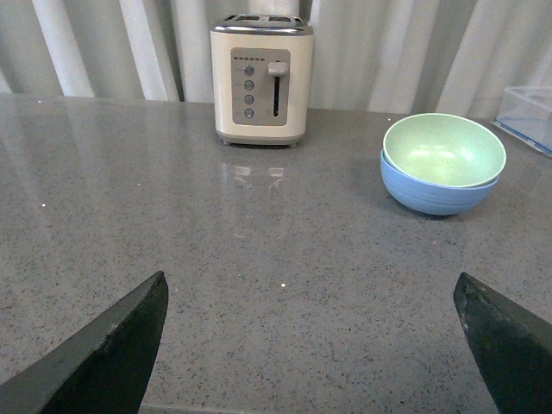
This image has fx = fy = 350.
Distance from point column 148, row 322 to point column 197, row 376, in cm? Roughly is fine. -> 17 centimeters.
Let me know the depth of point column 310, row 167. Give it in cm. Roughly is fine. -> 53 centimeters.
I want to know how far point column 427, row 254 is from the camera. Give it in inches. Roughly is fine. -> 14 inches.
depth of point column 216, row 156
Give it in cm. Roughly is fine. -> 55 centimeters.
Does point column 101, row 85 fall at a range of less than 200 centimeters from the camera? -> Yes.
